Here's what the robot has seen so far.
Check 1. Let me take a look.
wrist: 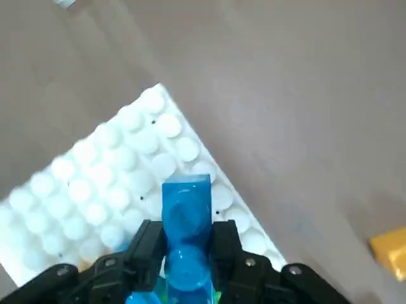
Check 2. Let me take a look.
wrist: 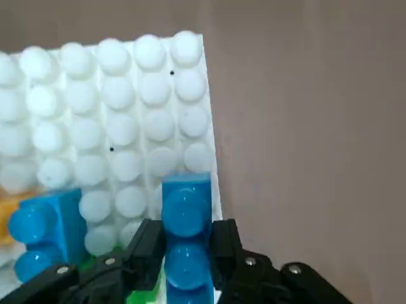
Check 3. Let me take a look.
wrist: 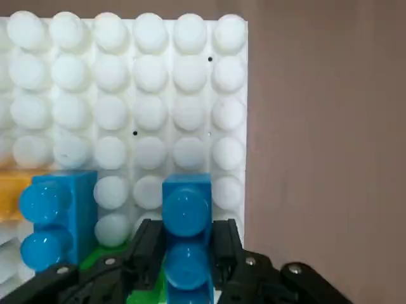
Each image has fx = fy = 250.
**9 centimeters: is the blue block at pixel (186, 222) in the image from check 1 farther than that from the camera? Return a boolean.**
true

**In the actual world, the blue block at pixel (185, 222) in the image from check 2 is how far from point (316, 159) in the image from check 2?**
17.9 centimeters

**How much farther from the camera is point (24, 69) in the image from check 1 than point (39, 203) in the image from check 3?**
14.7 centimeters

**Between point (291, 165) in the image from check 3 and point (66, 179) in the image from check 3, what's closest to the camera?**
point (66, 179) in the image from check 3

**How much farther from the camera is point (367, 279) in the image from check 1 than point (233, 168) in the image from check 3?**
10.3 centimeters

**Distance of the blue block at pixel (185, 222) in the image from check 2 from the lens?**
13.0 centimeters

